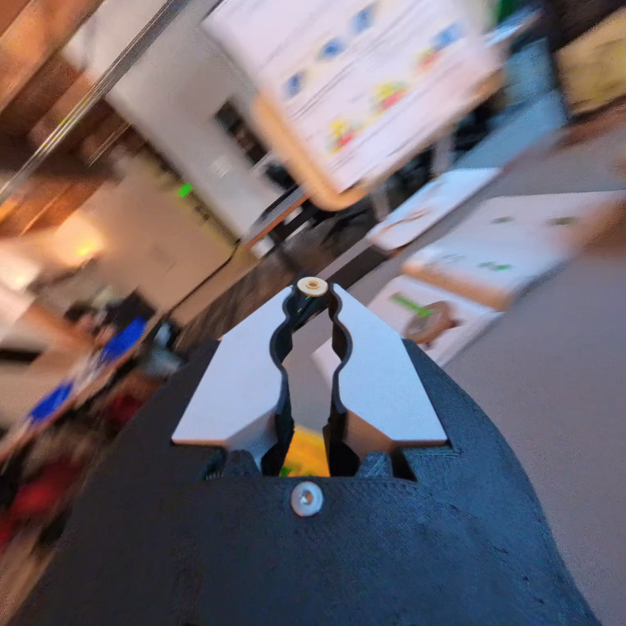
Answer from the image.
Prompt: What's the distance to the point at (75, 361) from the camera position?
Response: 1.97m

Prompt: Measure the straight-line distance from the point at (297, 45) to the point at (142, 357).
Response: 2.27m

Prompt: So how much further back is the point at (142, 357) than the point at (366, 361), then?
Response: 2.02m

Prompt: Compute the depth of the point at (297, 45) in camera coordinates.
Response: 0.41m

